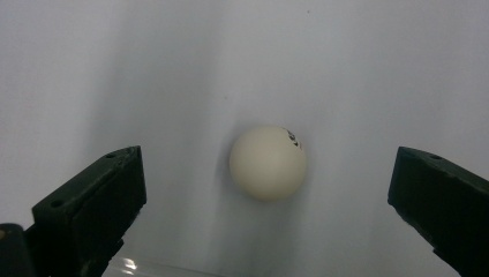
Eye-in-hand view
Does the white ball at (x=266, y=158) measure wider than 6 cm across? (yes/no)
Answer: No.
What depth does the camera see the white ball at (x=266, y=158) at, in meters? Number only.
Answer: 0.119
